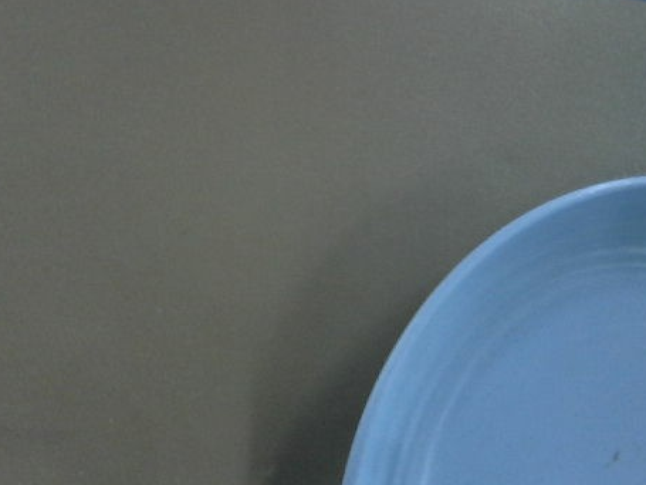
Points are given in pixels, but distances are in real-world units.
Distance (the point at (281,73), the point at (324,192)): 36 millimetres
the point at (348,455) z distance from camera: 178 millimetres
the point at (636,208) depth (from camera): 182 millimetres
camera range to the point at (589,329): 190 millimetres
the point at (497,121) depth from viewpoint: 200 millimetres
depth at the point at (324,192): 185 millimetres
